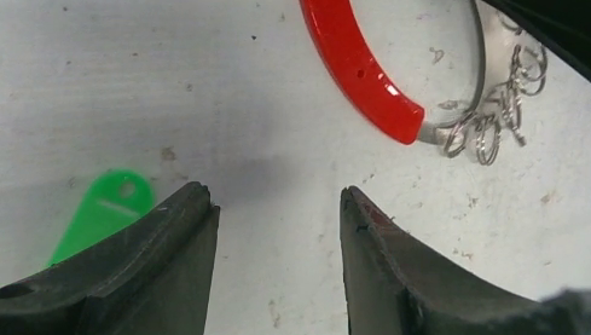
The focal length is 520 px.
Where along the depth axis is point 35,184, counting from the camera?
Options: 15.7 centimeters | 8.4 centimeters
15.7 centimeters
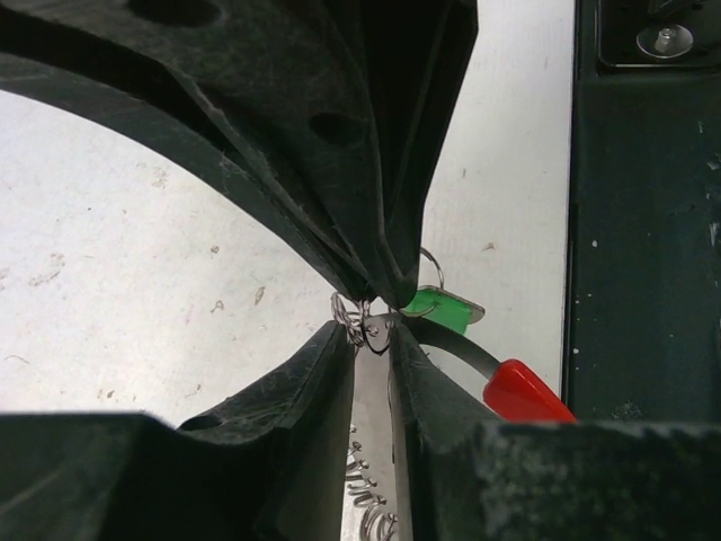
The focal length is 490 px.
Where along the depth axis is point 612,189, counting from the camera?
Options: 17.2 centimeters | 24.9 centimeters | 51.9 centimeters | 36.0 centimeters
24.9 centimeters
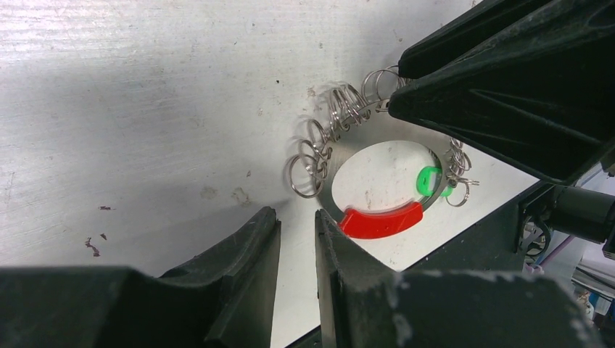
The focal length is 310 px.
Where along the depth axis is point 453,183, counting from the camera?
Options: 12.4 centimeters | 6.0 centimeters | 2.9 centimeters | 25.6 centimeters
25.6 centimeters
